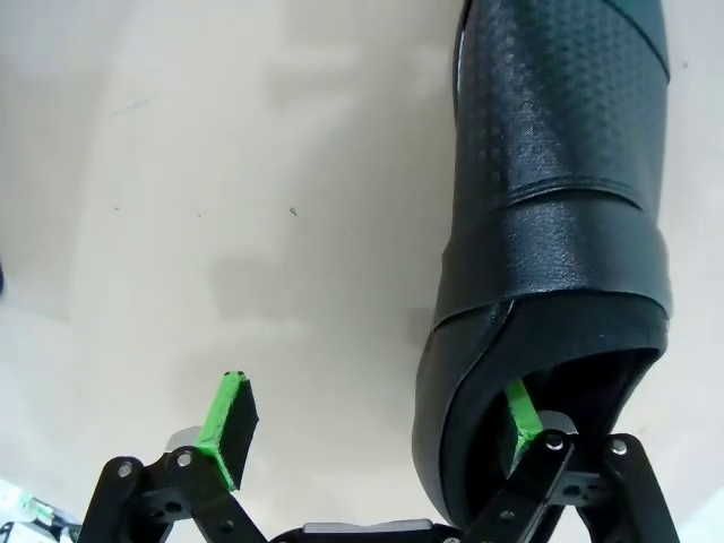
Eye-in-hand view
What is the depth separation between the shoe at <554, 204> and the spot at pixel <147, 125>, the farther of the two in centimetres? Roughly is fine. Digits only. 6
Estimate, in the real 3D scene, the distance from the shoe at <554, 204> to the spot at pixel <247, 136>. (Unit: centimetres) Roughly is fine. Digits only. 12
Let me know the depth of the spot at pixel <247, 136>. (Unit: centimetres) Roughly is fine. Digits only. 16
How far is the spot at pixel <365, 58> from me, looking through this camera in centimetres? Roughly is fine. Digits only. 14
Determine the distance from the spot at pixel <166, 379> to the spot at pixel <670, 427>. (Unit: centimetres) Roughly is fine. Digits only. 35
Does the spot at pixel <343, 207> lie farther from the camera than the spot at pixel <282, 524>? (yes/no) No
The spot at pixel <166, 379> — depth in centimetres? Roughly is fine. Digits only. 22
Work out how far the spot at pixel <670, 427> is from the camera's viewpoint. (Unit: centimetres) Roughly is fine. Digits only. 23
